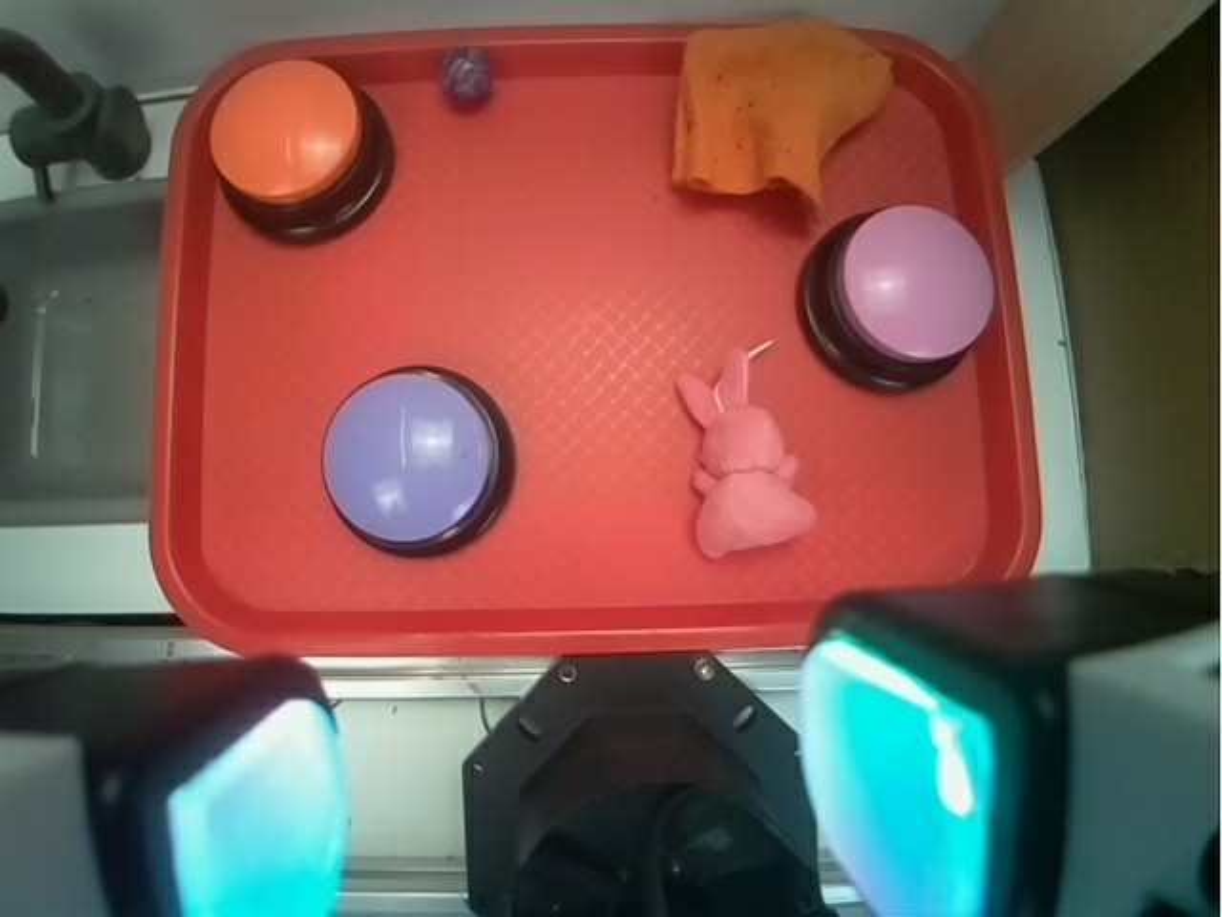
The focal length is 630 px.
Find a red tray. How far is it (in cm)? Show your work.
Location: (531, 258)
Edges: (159, 349), (1020, 332)
Size in the image = √((1020 - 159)² + (349 - 332)²) = 861 px
True size ≈ 40.4 cm
Depth = focal length × true size / size in the image = 630 × 40.4 / 861 = 29.6 cm
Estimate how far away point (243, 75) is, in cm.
29.8
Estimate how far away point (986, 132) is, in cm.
29.8
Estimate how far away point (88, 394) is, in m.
0.296
